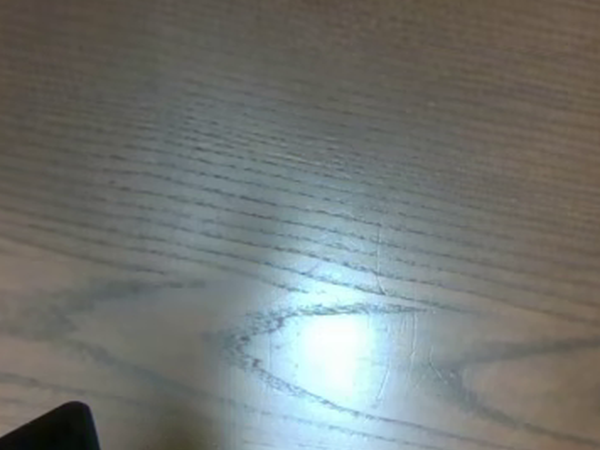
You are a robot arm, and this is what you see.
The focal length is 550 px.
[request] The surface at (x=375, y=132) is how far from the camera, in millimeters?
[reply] 232 millimeters
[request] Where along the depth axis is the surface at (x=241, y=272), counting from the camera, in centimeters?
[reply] 26.3 centimeters
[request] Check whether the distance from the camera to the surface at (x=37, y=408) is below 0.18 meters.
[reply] no
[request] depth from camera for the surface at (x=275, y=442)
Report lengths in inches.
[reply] 12.0 inches
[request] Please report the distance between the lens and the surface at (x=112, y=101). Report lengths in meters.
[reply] 0.235 meters
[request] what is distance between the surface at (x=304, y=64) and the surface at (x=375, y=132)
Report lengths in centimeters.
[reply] 4.0 centimeters
